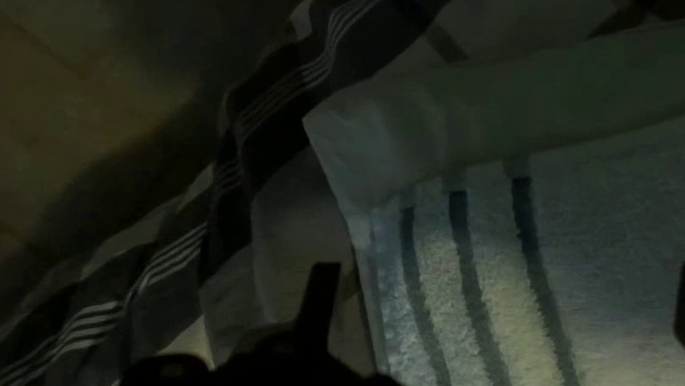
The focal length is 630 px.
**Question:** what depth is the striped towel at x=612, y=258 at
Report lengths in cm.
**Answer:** about 20.1 cm

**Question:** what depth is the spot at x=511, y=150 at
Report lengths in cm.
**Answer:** about 22.3 cm

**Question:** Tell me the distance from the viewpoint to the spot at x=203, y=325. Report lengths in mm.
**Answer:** about 379 mm

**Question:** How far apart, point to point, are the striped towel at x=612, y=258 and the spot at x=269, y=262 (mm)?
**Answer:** about 174 mm

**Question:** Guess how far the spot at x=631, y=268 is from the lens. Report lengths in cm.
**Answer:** about 19.9 cm

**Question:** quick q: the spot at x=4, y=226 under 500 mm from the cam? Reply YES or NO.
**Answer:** NO

